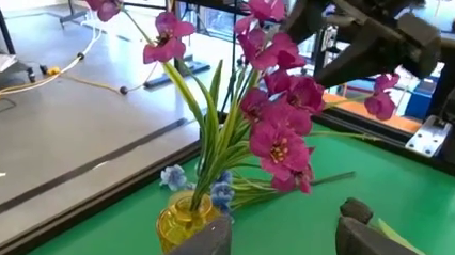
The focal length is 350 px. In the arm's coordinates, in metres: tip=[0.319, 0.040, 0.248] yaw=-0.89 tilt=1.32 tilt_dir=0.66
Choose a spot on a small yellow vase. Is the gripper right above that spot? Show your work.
Small yellow vase: at (187, 218)
Where the gripper would land: below the image
Error right in the image ≈ -0.057 m
Error up in the image ≈ 0.187 m
Image right, in the arm's axes = (cos(yaw), sin(yaw)) = (cos(-0.89), sin(-0.89)) = (0.629, -0.777)
Image up, in the arm's axes = (-sin(yaw), cos(yaw)) = (0.777, 0.629)
Move = error right × image right + error up × image up = -0.057 × (0.629, -0.777) + 0.187 × (0.777, 0.629) = (0.109, 0.162) m
Target = tip + move = (0.319, 0.040) + (0.109, 0.162) = (0.428, 0.202) m
Distance to move = √(0.109² + 0.162²) = 0.195 m
Lined up (within 0.02 m)? 0.195 ≥ 0.02, so no
